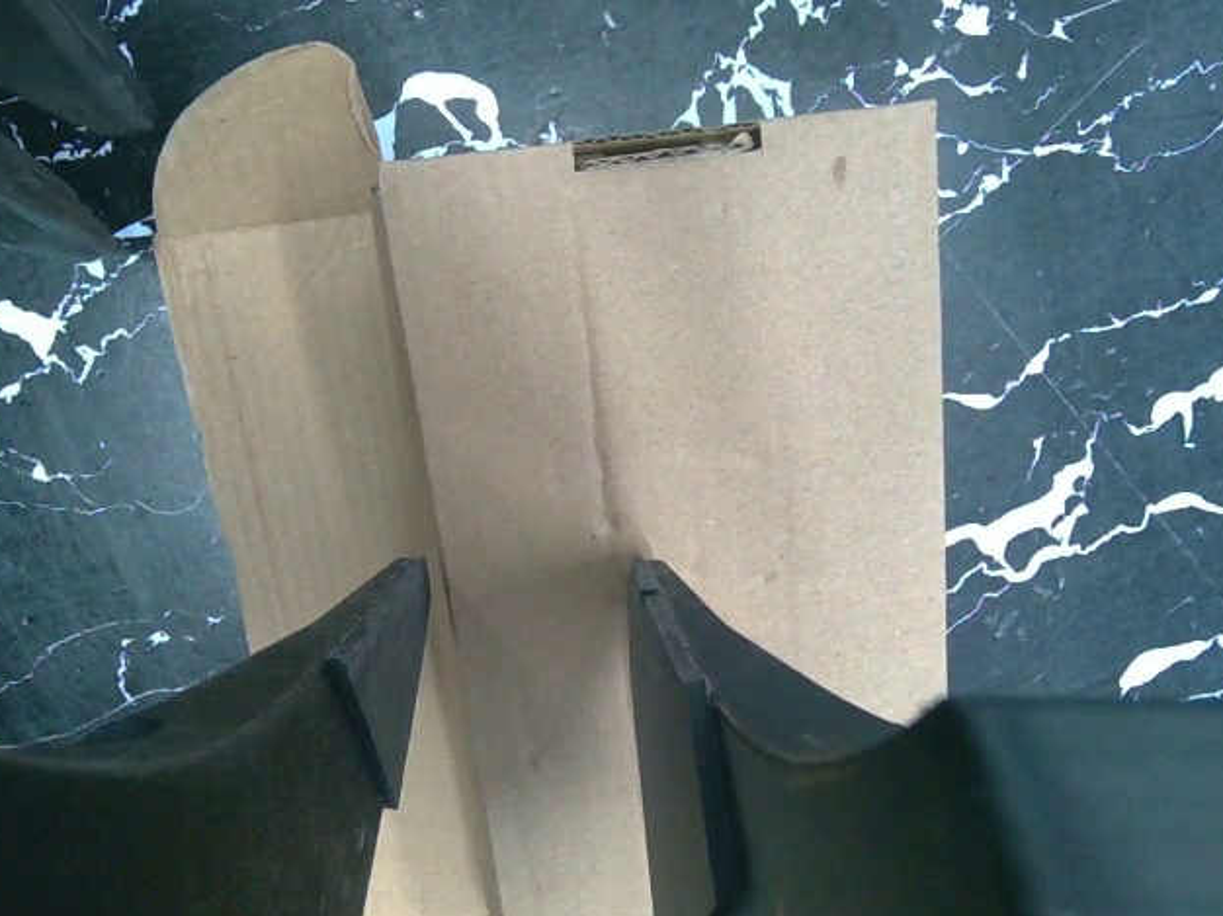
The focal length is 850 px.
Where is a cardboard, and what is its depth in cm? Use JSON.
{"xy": [641, 303], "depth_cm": 13.8}
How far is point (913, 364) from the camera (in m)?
0.144
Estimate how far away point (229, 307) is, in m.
0.176
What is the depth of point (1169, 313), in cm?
20.2
